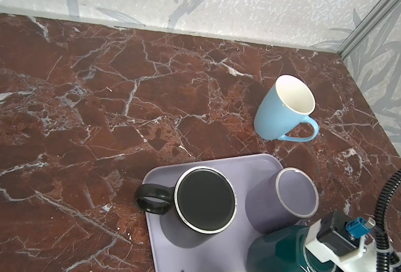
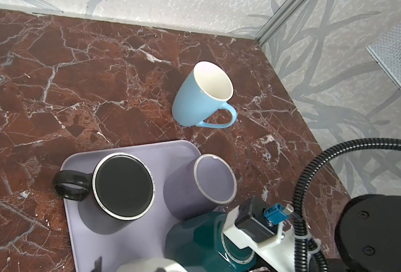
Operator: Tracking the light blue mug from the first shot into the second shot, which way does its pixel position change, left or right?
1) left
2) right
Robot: 1) left
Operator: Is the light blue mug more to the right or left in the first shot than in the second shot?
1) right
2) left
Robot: 1) right
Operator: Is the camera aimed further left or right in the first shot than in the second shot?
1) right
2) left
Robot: 2) left
